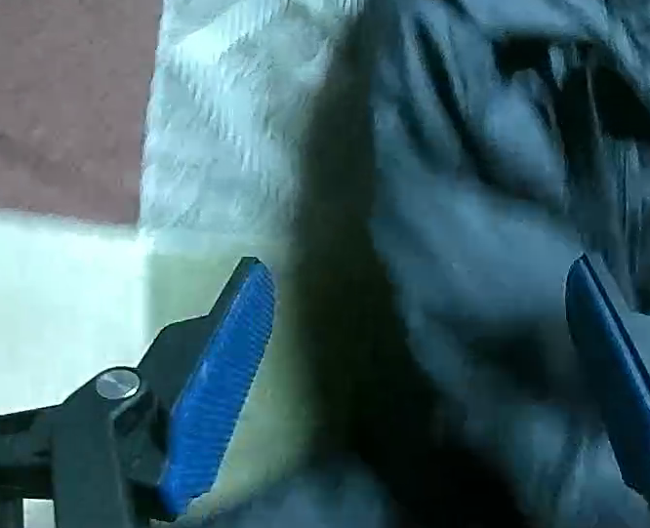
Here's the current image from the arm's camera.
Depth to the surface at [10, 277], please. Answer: 132 millimetres.
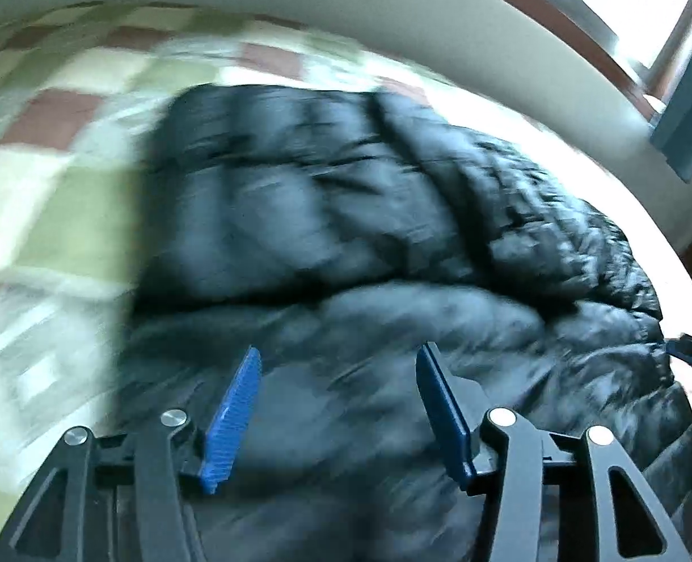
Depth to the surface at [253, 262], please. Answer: 166 millimetres.
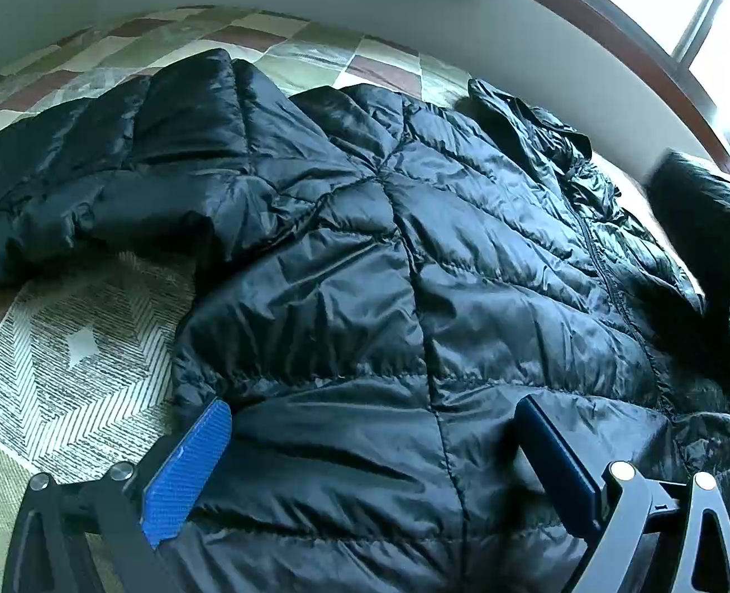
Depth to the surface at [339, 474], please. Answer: 93 millimetres.
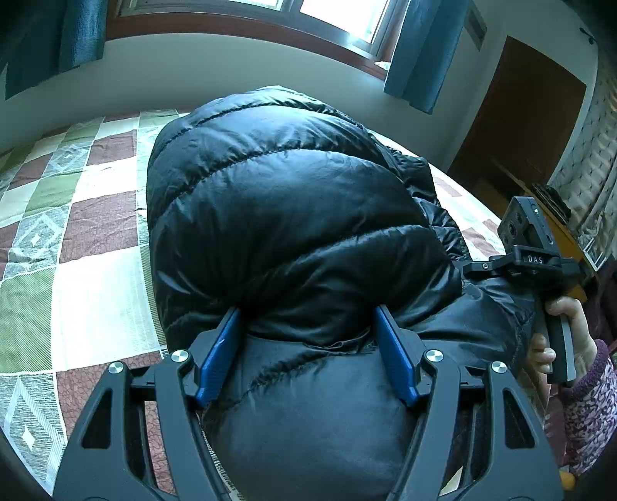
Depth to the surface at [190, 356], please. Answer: 69 millimetres.
